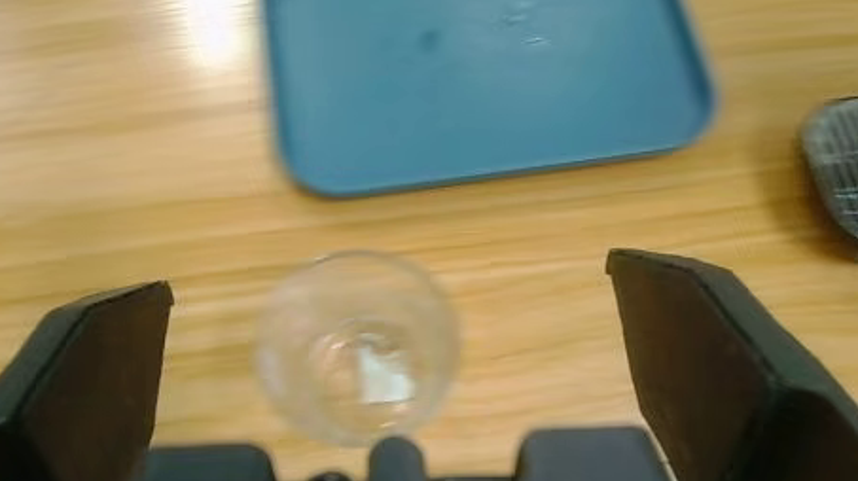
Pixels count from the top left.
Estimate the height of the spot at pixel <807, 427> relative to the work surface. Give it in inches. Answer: 7.8
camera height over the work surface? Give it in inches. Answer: 10.7
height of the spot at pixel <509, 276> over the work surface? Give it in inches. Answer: 0.0
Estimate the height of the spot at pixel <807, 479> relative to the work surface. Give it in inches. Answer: 7.7
